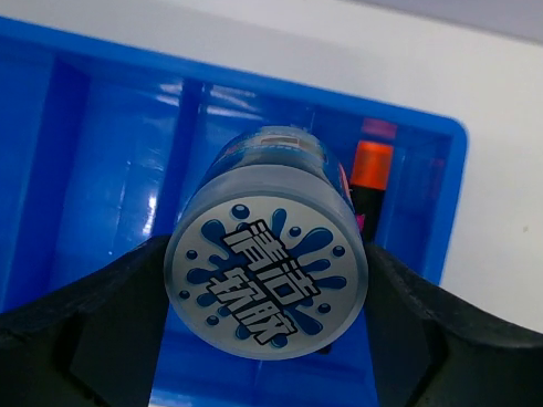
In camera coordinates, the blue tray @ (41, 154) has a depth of 10.8 in.
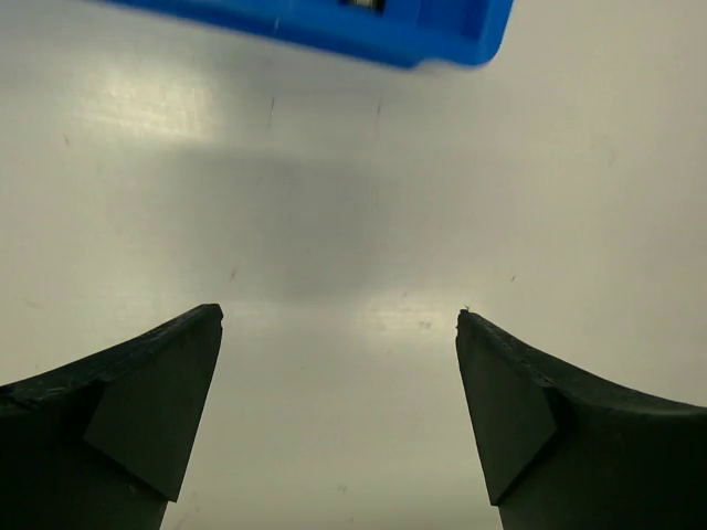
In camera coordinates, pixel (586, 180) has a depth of 12.4 in.
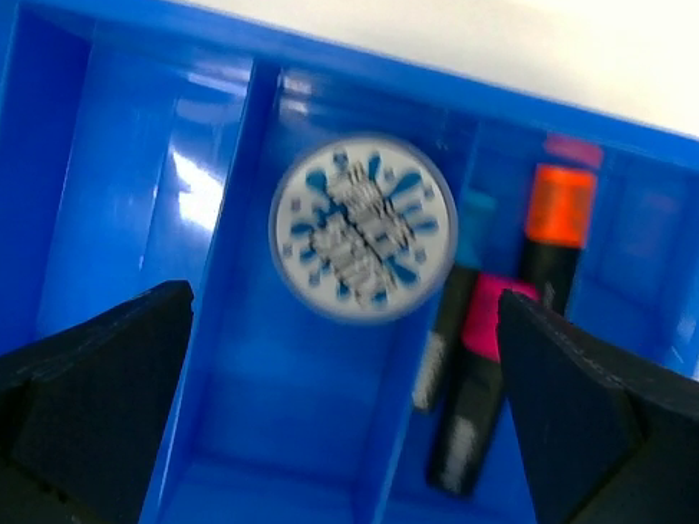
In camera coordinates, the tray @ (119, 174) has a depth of 9.8 in.
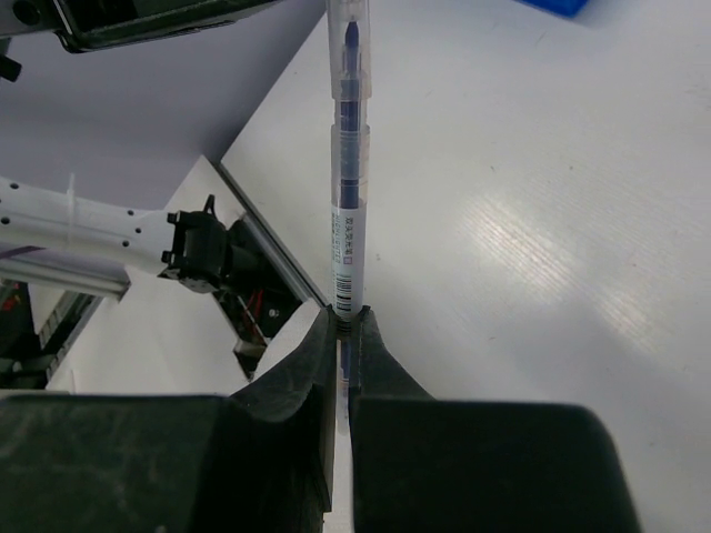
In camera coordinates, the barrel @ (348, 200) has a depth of 4.5 in.
